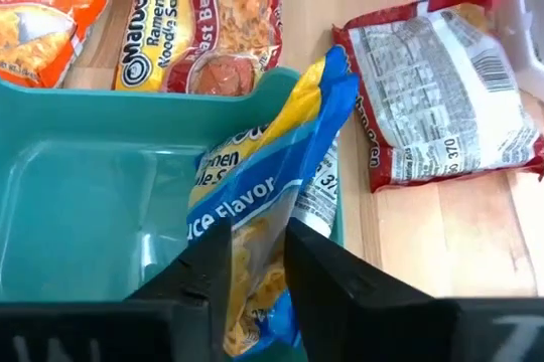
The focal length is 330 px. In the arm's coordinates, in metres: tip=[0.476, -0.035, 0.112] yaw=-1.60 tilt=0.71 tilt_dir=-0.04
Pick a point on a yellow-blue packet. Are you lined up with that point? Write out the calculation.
Yellow-blue packet: pixel (264, 210)
Where the gripper would land if lowered vertically: (264, 234)
Offset right in the picture ≈ 0.000 m
Offset up in the picture ≈ 0.007 m
Picture right, in the arm's axes = (cos(yaw), sin(yaw)) = (cos(-1.60), sin(-1.60)) = (-0.029, -1.000)
Picture up, in the arm's axes = (-sin(yaw), cos(yaw)) = (1.000, -0.029)
Move = offset right × picture right + offset up × picture up = 0.000 × (-0.029, -1.000) + 0.007 × (1.000, -0.029) = (0.007, 0.000) m
Target = tip + move = (0.476, -0.035) + (0.007, 0.000) = (0.483, -0.035) m
Distance to move = √(0.007² + 0.000²) = 0.007 m
Lined up (within 0.02 m)? 0.007 < 0.02, so yes
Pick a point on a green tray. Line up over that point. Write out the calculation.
Green tray: pixel (63, 191)
Where the gripper would land if lowered vertically: (264, 234)
Offset right in the picture ≈ -0.118 m
Offset up in the picture ≈ 0.044 m
Picture right, in the arm's axes = (cos(yaw), sin(yaw)) = (cos(-1.60), sin(-1.60)) = (-0.029, -1.000)
Picture up, in the arm's axes = (-sin(yaw), cos(yaw)) = (1.000, -0.029)
Move = offset right × picture right + offset up × picture up = -0.118 × (-0.029, -1.000) + 0.044 × (1.000, -0.029) = (0.047, 0.117) m
Target = tip + move = (0.476, -0.035) + (0.047, 0.117) = (0.523, 0.082) m
Distance to move = √(0.047² + 0.117²) = 0.126 m
Lined up before moving (within 0.02 m)? 0.126 ≥ 0.02, so no
